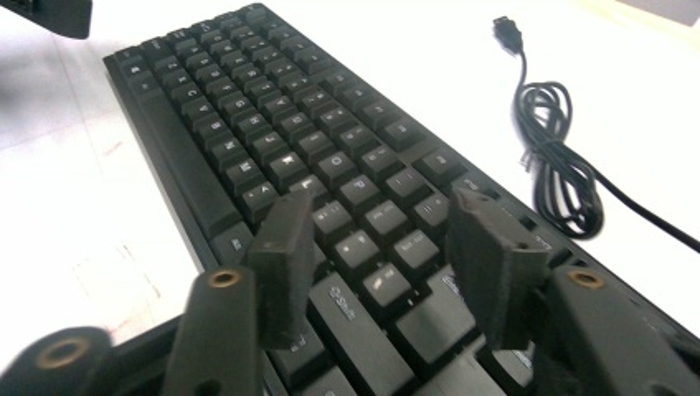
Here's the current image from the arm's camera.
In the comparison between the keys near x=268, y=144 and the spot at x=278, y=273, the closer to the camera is the spot at x=278, y=273.
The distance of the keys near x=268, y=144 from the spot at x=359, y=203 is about 6 cm.
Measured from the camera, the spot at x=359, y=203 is 16 cm away.
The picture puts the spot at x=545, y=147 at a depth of 19 cm.
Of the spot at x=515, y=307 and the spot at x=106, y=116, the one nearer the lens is the spot at x=515, y=307.
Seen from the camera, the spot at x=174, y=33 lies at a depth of 26 cm.
